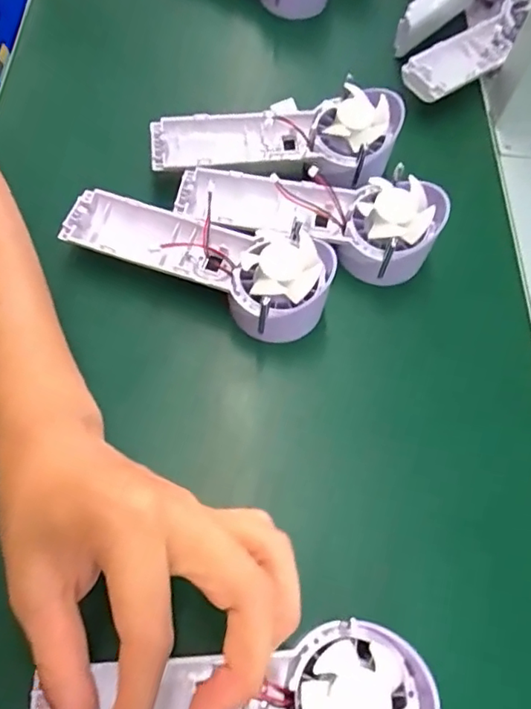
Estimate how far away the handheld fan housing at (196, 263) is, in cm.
34.8
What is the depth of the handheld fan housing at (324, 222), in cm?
36.7
